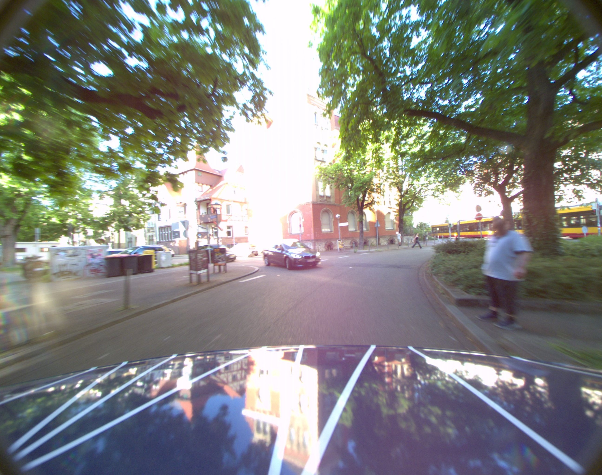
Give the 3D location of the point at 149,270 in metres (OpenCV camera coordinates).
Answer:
(-8.59, 1.71, 11.92)

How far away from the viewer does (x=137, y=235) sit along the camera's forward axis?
41.8m

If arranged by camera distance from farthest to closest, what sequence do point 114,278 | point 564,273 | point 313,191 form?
point 313,191 > point 114,278 > point 564,273

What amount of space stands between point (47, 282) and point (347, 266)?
14.7m

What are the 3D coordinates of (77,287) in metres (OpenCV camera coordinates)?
(-9.35, 1.98, 8.81)

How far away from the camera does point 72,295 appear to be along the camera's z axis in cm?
735

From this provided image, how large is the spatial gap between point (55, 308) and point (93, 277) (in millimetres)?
6679

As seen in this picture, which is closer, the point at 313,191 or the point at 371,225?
the point at 313,191

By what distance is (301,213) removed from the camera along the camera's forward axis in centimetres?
2283

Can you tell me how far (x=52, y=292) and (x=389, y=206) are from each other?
101 feet

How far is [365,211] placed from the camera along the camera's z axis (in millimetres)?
27468

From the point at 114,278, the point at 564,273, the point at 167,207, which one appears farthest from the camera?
the point at 167,207

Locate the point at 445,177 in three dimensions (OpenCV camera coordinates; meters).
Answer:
(10.45, -4.52, 15.38)

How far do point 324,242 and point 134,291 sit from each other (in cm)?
1767

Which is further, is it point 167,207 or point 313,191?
point 167,207

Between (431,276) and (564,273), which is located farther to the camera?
(431,276)

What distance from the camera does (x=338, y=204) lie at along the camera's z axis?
24652 mm

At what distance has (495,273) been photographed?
3.05m

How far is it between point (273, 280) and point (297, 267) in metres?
1.73

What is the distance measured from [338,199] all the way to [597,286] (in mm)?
21885

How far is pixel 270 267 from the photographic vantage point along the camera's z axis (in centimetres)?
1317

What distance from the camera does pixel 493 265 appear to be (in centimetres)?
309

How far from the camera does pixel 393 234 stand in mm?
29156
